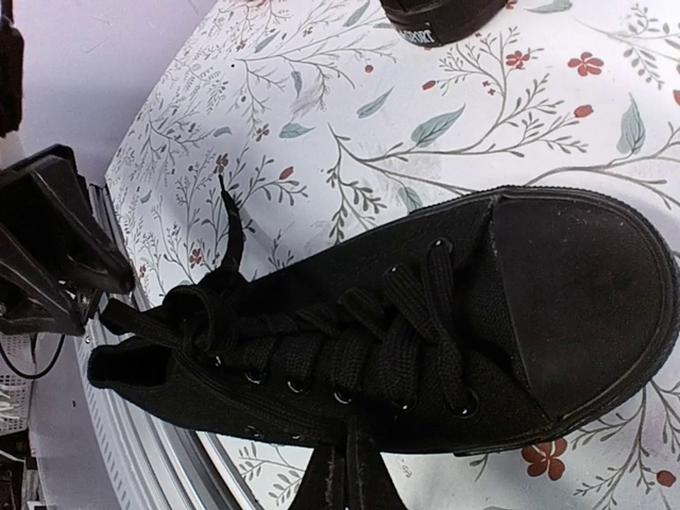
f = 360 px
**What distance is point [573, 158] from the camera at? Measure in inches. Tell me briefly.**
Point [573, 158] is at a depth of 4.9 inches.

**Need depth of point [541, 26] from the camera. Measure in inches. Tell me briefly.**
The depth of point [541, 26] is 5.8 inches.

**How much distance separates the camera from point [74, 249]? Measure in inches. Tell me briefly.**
Point [74, 249] has a depth from the camera of 5.6 inches.

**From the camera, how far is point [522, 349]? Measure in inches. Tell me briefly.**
Point [522, 349] lies at roughly 3.2 inches from the camera.

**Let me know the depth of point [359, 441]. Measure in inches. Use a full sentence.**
The distance from the camera to point [359, 441] comes out to 3.1 inches.

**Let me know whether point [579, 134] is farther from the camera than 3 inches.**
yes

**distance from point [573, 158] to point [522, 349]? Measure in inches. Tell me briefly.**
The distance of point [573, 158] from point [522, 349] is about 3.6 inches.

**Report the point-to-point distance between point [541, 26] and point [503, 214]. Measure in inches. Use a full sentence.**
A string stretched from point [541, 26] to point [503, 214] would measure 5.3 inches.

